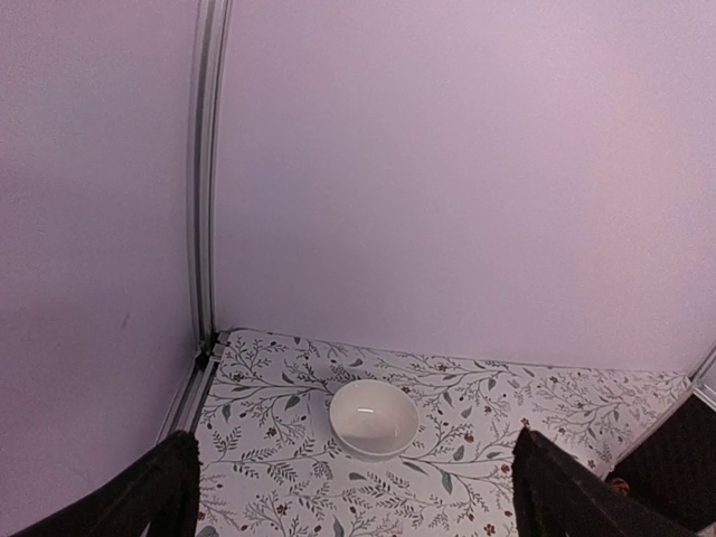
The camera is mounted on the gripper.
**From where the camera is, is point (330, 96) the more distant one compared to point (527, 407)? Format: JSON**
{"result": false}

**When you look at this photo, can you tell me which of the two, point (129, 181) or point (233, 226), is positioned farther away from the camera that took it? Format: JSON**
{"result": "point (233, 226)"}

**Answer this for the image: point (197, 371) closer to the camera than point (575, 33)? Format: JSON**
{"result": false}

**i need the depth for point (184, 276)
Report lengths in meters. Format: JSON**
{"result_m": 0.526}

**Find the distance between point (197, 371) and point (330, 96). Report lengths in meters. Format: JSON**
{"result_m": 0.462}

